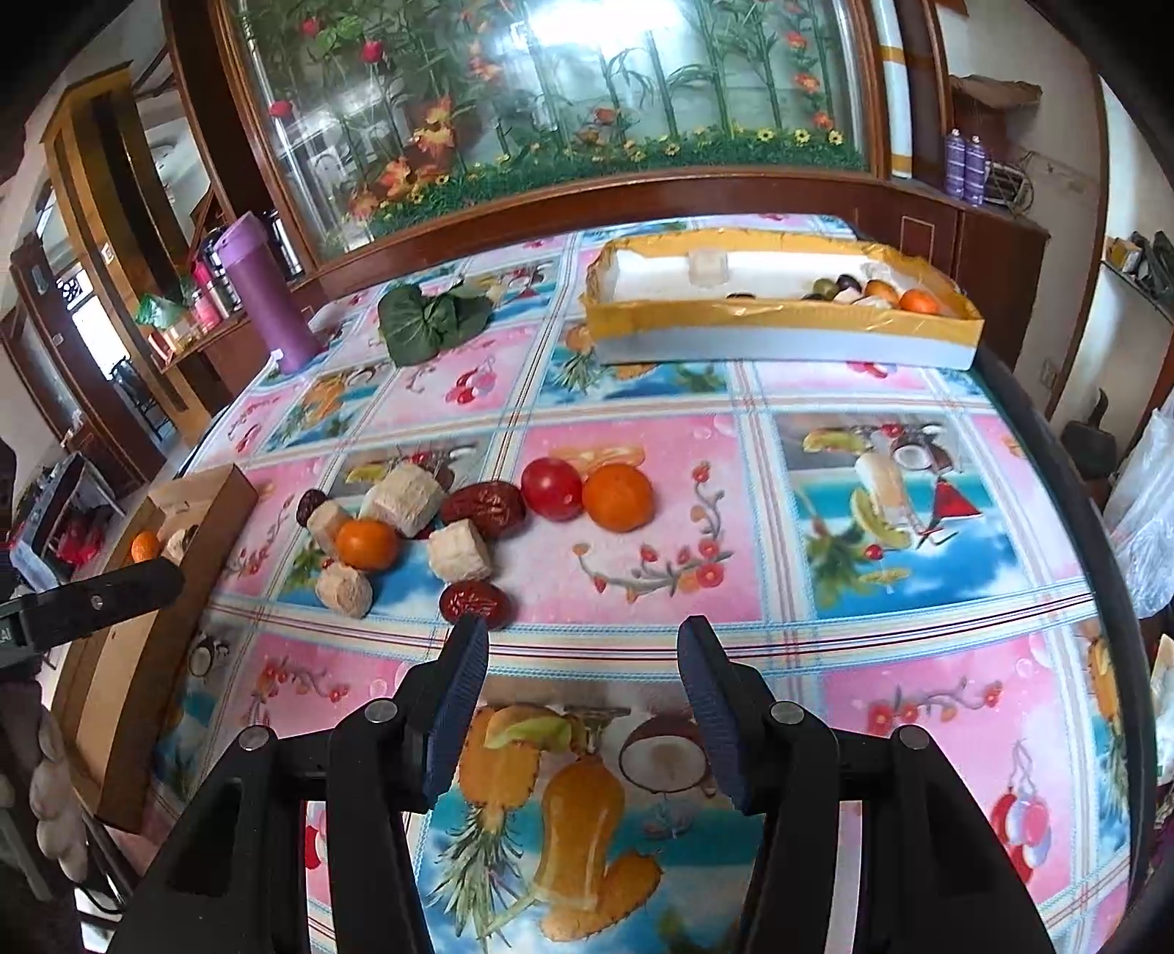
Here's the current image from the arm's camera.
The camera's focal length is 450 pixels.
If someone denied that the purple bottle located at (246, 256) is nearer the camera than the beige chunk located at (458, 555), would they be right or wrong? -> Right
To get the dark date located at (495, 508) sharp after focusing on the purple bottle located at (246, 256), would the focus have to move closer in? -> Yes
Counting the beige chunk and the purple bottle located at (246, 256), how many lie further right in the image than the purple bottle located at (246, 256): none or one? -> One
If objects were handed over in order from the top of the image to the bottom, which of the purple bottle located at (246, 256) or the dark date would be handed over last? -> The dark date
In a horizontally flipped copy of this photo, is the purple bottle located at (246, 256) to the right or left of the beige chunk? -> Right
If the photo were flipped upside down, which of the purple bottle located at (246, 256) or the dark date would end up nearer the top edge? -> The dark date
